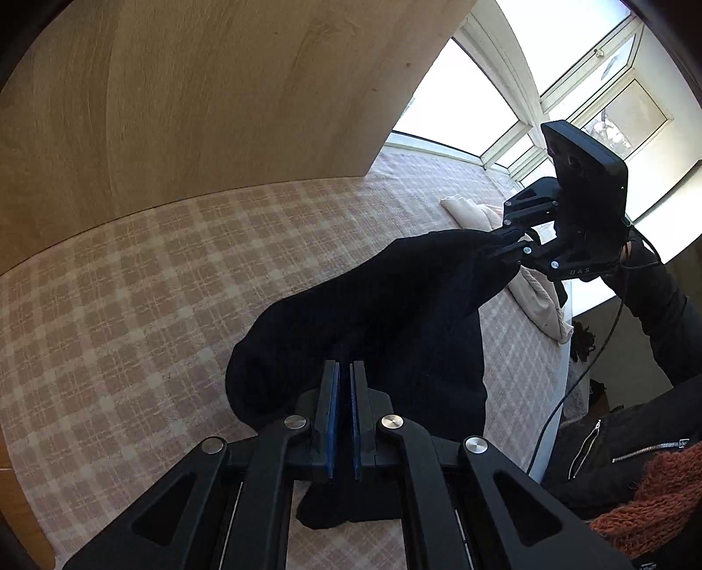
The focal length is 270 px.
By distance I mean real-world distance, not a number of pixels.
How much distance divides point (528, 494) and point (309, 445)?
0.068m

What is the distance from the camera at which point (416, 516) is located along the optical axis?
1.79 inches

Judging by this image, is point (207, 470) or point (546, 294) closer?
point (207, 470)

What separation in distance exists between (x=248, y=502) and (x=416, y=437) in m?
0.051

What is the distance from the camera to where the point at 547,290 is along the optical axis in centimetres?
51.7

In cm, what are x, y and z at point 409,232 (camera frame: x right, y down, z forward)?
(10.7, -11.1, 45.7)

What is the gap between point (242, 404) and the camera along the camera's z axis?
0.197 meters

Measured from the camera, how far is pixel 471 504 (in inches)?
2.06

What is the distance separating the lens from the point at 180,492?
0.050 m

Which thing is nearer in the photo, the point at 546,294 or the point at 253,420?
the point at 253,420

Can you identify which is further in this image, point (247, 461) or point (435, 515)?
point (247, 461)

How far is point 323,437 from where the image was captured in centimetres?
8.0

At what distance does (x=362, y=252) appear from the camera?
37.2cm

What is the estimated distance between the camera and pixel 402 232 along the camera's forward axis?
0.445 m

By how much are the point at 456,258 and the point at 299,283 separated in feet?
0.560

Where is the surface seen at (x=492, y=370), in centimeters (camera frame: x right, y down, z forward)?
(23.2, 12.0, 38.0)

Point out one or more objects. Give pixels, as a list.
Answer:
- window [461,101]
